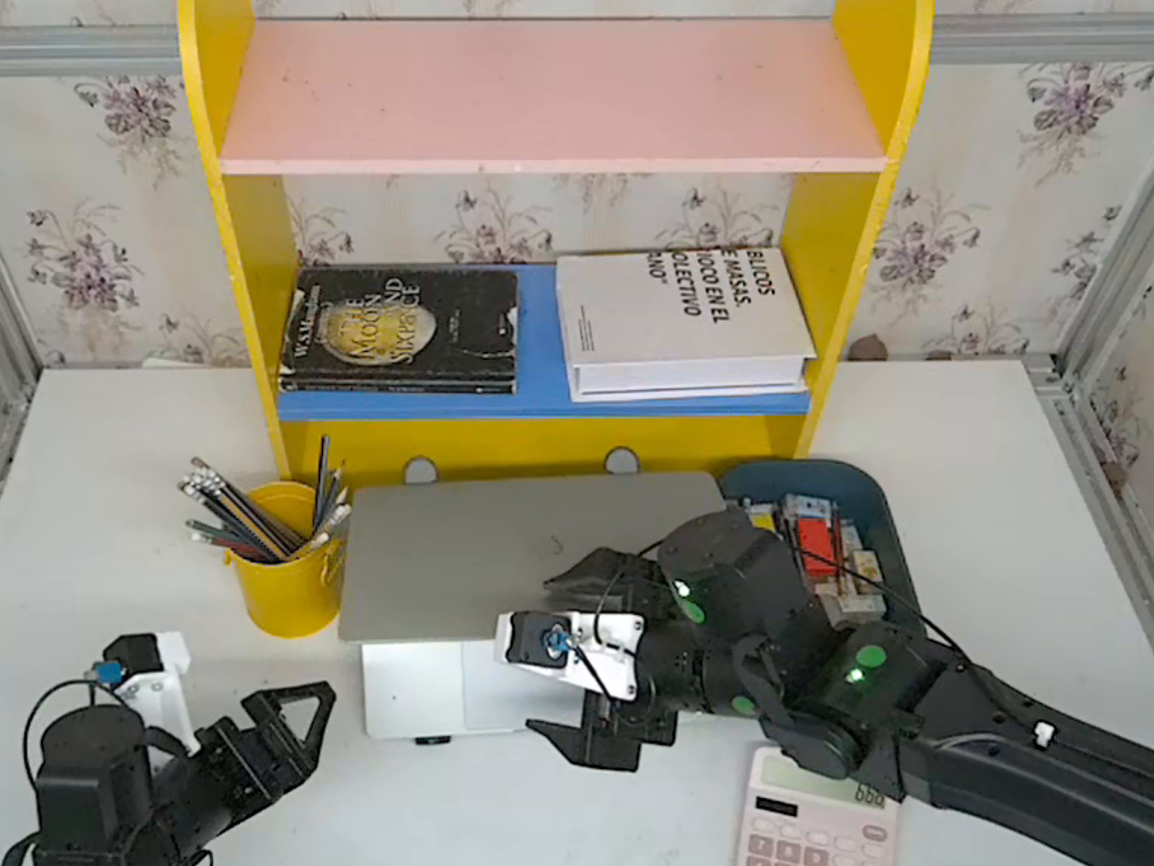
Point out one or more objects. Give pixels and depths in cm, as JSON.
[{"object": "black book", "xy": [453, 331], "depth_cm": 103.6}]
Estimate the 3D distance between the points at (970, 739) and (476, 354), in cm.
60.2
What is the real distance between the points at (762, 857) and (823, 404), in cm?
39.9
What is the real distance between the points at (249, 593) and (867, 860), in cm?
56.5
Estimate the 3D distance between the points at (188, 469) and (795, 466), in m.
0.57
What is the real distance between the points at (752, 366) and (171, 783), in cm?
60.5
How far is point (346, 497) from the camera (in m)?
0.93
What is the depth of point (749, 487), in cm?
105.5
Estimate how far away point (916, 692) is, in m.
0.56
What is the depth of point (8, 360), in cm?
121.5
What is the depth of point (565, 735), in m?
0.71
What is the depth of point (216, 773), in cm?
71.7
